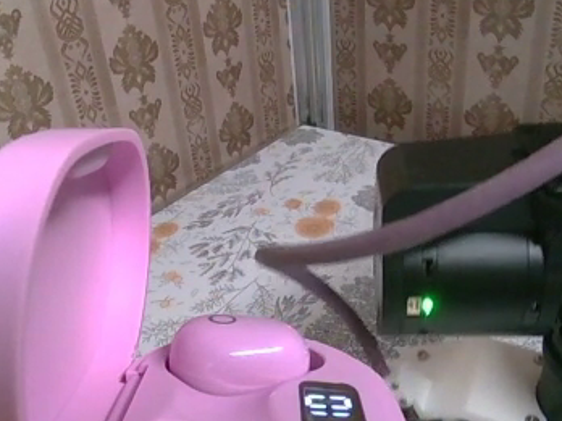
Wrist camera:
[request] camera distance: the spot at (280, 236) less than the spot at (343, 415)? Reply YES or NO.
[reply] NO
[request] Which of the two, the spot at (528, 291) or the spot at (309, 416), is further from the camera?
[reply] the spot at (528, 291)
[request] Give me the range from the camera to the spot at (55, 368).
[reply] 7.7 cm
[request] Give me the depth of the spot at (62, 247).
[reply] 8.2 cm
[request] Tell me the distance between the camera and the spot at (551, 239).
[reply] 21.0 cm
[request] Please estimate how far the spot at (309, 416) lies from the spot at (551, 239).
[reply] 15.6 cm
